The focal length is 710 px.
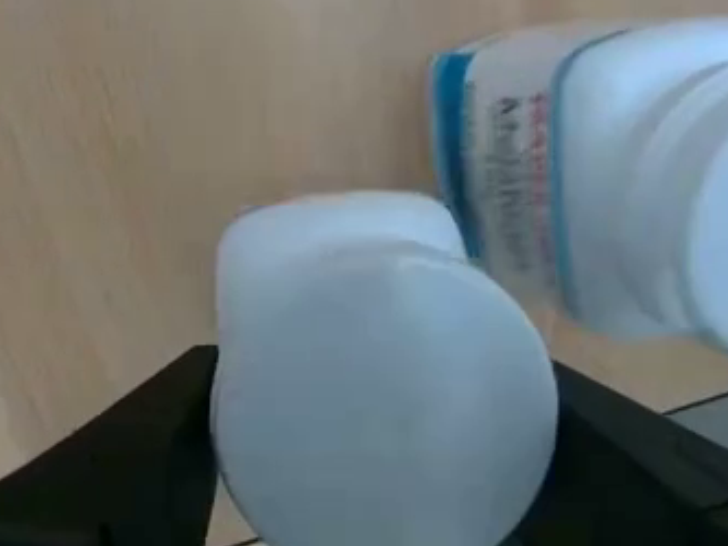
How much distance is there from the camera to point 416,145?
0.533ft

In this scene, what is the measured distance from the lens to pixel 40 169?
140 mm

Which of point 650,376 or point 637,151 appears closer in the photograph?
point 637,151

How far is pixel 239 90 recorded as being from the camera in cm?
14.7

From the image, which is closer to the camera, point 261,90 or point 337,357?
point 337,357

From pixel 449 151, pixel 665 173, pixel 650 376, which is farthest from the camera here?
pixel 650 376

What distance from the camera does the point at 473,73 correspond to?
138mm

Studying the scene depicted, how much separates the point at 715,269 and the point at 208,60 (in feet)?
0.333

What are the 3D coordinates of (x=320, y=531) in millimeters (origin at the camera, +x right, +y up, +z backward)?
(-5, -28, -76)

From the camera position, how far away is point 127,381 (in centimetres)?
15.8

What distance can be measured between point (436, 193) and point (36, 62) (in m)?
0.092

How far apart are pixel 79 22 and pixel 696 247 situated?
116mm

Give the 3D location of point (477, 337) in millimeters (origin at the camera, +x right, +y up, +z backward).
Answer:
(12, -7, -76)

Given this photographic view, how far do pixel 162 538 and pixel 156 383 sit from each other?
0.021 metres

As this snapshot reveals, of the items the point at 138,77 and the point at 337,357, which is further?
the point at 138,77

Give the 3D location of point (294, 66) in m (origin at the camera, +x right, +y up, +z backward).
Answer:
(-0.015, 0.044, -0.150)

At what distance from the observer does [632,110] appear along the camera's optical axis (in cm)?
10.3

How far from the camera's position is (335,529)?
7.6cm

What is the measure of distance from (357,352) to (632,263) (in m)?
0.047

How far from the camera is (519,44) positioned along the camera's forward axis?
5.12 inches

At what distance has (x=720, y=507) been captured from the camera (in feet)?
0.205

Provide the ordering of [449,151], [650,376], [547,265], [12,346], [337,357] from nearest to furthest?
[337,357] → [547,265] → [449,151] → [650,376] → [12,346]
